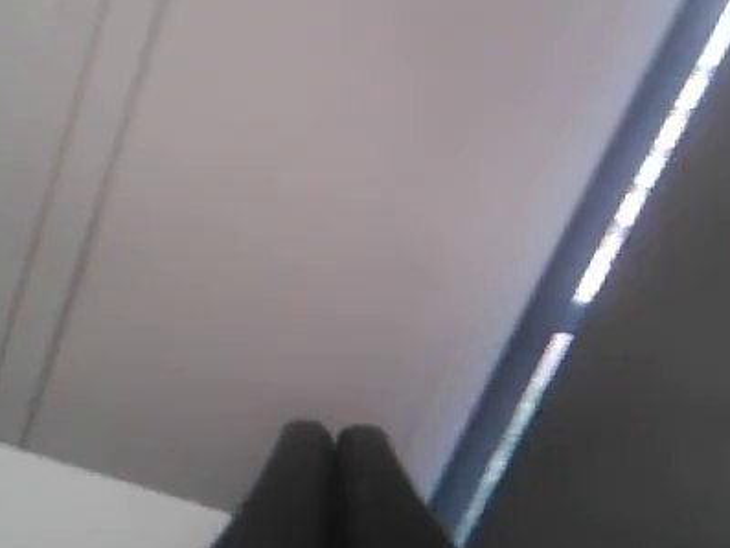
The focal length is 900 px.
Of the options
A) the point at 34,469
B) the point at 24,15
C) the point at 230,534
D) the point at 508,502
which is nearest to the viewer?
the point at 230,534

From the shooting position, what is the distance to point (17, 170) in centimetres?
104.5

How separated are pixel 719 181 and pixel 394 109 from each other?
1.137ft

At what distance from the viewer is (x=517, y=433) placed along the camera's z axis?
1.070 m

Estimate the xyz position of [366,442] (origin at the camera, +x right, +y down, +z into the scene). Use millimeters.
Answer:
(0, 20, 111)

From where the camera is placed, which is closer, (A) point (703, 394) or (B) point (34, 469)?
(B) point (34, 469)

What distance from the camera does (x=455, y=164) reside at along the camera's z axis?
102.0 cm

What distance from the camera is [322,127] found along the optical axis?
1.009m

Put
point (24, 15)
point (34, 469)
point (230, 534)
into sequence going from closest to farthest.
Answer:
1. point (230, 534)
2. point (34, 469)
3. point (24, 15)

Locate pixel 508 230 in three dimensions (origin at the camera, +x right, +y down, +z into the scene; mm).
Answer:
(165, -50, 1047)

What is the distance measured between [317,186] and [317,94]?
0.106 meters

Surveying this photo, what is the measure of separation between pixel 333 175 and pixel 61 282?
362 mm

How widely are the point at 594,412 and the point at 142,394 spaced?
558 millimetres

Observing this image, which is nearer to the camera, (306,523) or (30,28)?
(306,523)

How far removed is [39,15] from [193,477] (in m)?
0.610

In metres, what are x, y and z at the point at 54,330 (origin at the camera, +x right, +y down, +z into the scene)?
(-0.386, 0.070, 1.118)

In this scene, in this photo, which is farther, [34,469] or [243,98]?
[243,98]

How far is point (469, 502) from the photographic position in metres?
1.116

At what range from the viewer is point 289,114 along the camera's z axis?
100.6 cm

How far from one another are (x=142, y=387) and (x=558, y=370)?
516 mm

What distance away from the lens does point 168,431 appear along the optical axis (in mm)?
1177

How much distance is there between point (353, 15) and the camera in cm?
96.4

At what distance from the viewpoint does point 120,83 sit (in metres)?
1.001
